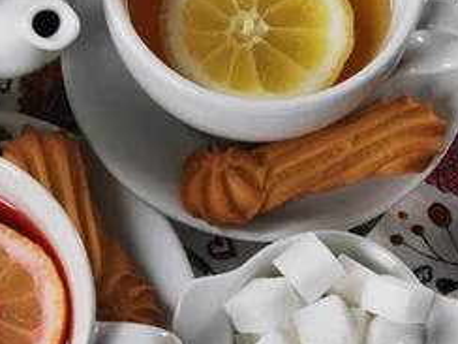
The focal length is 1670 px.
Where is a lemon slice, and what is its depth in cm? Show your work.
Position in the image: (258, 19)
Edges: (162, 8), (351, 32)
Size in the image = sqrt((351 - 162)^2 + (32 - 8)^2) = 191 px
Real size ≈ 5.8 cm
Distance from the camera = focal length * real size / size in the image = 1670 * 5.8 / 191 = 50.7 cm
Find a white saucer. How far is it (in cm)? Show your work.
Position in the image: (169, 141)
Edges: (72, 108), (447, 145)
Size in the image = sqrt((447 - 72)^2 + (145 - 108)^2) = 377 px
Real size ≈ 11.9 cm
Distance from the camera = focal length * real size / size in the image = 1670 * 11.9 / 377 = 52.7 cm
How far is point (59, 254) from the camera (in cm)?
45.7
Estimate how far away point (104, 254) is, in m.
0.505
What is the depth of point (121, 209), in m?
0.524
